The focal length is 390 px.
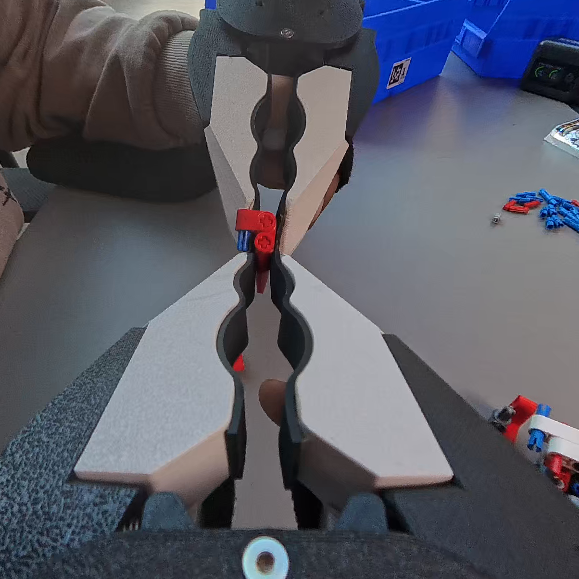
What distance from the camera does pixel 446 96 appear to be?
528 millimetres

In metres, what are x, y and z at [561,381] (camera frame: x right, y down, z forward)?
(0.155, 0.053, 0.232)

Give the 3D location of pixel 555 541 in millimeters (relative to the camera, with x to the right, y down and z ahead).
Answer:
(38, 36, 58)

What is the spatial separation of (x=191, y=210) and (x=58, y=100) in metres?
0.138

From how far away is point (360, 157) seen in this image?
1.316 ft

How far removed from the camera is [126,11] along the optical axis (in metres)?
3.291

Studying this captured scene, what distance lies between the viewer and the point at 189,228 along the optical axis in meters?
0.305

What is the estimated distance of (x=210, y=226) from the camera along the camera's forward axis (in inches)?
12.20

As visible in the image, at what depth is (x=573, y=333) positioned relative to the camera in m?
0.257

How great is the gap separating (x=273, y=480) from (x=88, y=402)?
130 mm

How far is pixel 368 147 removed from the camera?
417mm

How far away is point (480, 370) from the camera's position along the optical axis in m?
0.232

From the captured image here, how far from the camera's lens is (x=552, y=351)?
0.804 feet

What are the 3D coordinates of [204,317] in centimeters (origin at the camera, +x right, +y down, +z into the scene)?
(-2.2, 0.7, 9.8)

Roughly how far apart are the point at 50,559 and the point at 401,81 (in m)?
0.578

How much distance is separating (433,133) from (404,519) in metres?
0.466
